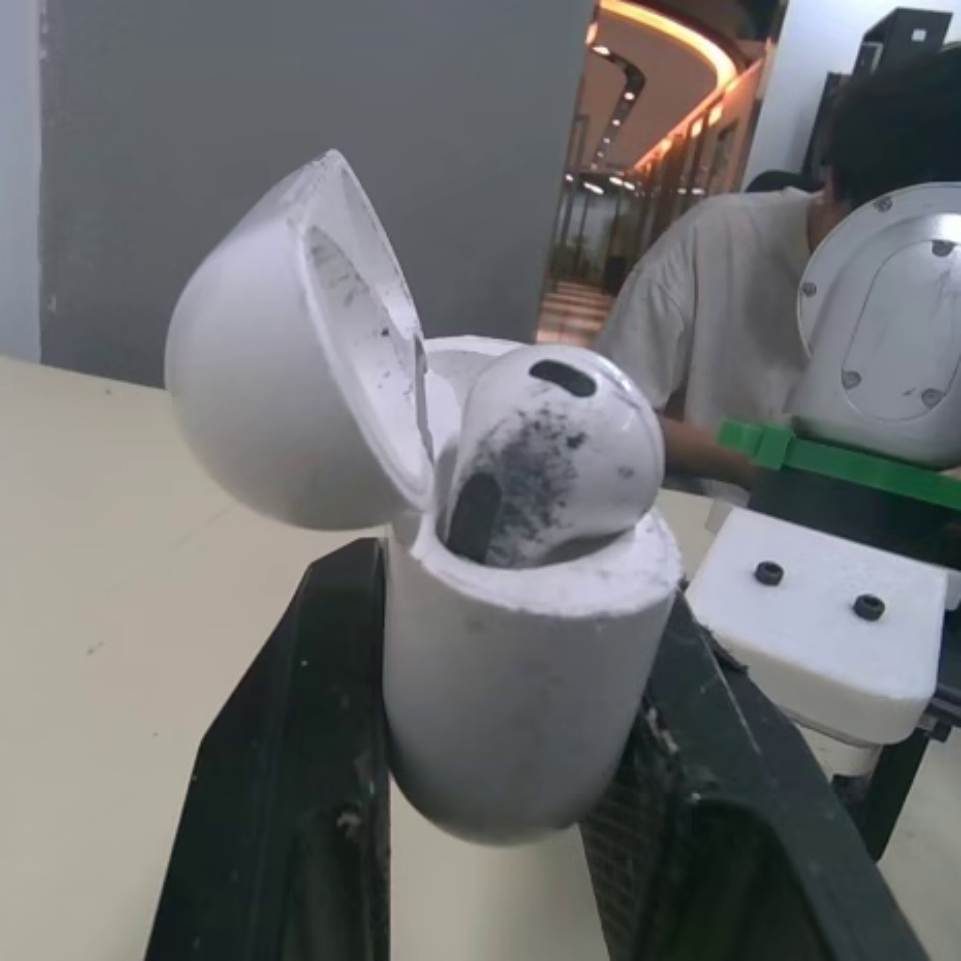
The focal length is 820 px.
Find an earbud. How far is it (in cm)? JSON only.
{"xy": [561, 449], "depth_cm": 5.8}
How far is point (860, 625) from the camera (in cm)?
15.7
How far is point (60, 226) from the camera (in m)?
0.79
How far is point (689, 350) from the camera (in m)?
0.94
